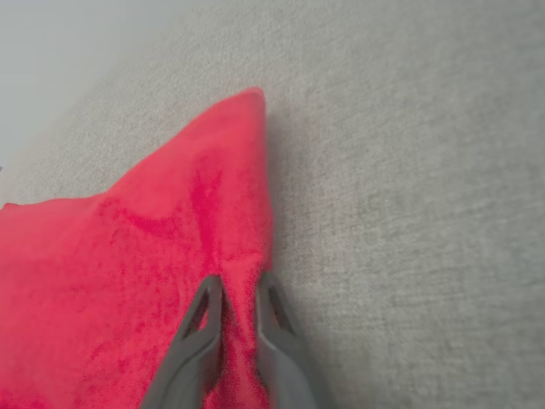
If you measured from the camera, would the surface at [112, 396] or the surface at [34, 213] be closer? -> the surface at [112, 396]
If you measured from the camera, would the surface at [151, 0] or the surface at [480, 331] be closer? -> the surface at [480, 331]
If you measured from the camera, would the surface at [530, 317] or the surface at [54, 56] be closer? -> the surface at [530, 317]
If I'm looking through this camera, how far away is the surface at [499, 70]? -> 0.091 m
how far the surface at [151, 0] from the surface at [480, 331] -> 0.627 m
